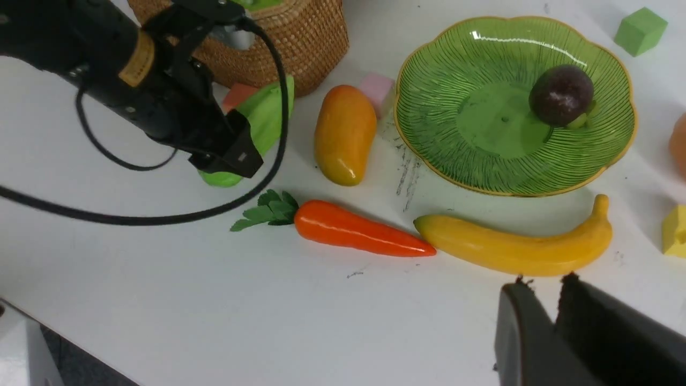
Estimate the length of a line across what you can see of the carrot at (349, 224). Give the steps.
Real size ≈ 16.8 cm
Edges: (248, 209), (414, 235)
Size in pixels = √((414 − 248)² + (235 − 209)²) = 168 px
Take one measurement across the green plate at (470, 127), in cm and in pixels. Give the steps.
Real size ≈ 24.3 cm
Edges: (395, 106), (633, 106)
Size in pixels = 633 − 395 = 238 px
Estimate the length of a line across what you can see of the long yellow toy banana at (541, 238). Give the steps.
Real size ≈ 15.3 cm
Edges: (443, 251), (612, 230)
Size in pixels = √((612 − 443)² + (251 − 230)²) = 170 px
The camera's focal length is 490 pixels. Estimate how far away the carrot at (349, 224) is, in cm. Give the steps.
Distance from the camera = focal length × real size ÷ size in pixels = 490 × 16.8 ÷ 168 = 49.0 cm
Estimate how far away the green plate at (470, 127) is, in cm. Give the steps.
Distance from the camera = focal length × real size ÷ size in pixels = 490 × 24.3 ÷ 238 = 50.0 cm
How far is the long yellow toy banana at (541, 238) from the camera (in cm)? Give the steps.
Distance from the camera = focal length × real size ÷ size in pixels = 490 × 15.3 ÷ 170 = 44.1 cm
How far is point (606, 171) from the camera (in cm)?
50.9
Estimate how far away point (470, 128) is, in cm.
55.4
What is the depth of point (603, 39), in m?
0.598
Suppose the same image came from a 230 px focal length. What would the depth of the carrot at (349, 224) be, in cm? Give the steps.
Distance from the camera = focal length × real size ÷ size in pixels = 230 × 16.8 ÷ 168 = 23.0 cm
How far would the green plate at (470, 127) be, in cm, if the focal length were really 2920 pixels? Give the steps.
Distance from the camera = focal length × real size ÷ size in pixels = 2920 × 24.3 ÷ 238 = 298.1 cm
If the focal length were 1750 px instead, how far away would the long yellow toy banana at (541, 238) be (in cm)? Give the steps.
Distance from the camera = focal length × real size ÷ size in pixels = 1750 × 15.3 ÷ 170 = 157.5 cm
